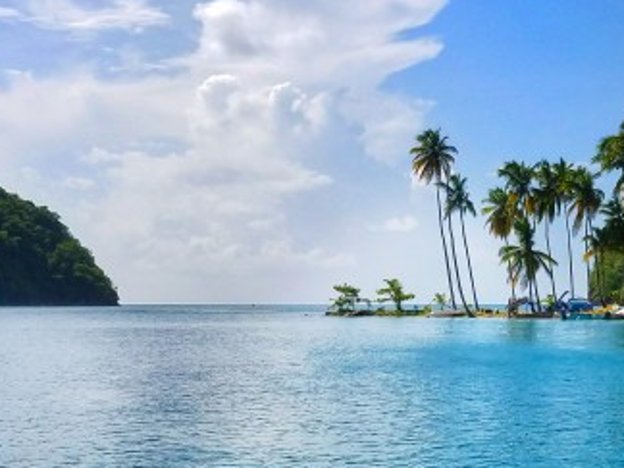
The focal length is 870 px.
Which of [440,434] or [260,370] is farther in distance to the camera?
[260,370]

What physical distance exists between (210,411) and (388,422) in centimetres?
662

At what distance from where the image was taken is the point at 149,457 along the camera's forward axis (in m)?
20.0

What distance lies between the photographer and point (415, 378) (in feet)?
123

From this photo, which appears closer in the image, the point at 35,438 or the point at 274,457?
the point at 274,457

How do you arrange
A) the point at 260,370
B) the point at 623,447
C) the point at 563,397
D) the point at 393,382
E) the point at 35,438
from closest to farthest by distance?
1. the point at 623,447
2. the point at 35,438
3. the point at 563,397
4. the point at 393,382
5. the point at 260,370

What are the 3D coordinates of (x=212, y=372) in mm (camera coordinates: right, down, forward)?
(-4735, 6843, 43191)

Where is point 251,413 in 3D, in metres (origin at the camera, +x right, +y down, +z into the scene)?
(-1.86, 5.64, 27.43)

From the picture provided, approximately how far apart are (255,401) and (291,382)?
6705mm

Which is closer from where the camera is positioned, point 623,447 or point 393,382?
point 623,447

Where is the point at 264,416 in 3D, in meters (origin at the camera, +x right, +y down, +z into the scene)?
(-1.40, 5.56, 26.40)

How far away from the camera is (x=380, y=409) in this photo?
27389 mm

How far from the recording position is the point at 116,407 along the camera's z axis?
2995cm

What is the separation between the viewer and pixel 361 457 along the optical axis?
1906 cm

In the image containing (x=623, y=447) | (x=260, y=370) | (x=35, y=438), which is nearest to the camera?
(x=623, y=447)

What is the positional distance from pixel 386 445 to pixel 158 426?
7.60 metres

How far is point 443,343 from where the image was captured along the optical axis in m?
62.5

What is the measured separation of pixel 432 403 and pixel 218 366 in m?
20.6

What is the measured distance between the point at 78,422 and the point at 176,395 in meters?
7.12

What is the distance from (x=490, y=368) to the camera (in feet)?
133

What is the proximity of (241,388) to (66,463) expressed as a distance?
16127 millimetres

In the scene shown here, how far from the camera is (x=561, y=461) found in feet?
57.7

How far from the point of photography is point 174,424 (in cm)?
2537
